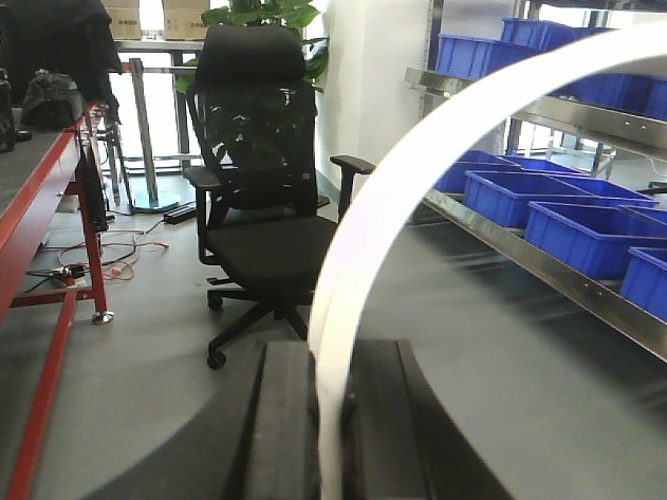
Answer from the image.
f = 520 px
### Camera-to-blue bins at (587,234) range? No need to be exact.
approx. 1.7 m

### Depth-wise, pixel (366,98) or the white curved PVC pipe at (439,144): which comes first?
the white curved PVC pipe at (439,144)

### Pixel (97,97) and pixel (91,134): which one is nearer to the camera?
pixel (91,134)

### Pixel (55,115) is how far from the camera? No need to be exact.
approx. 1.6 m

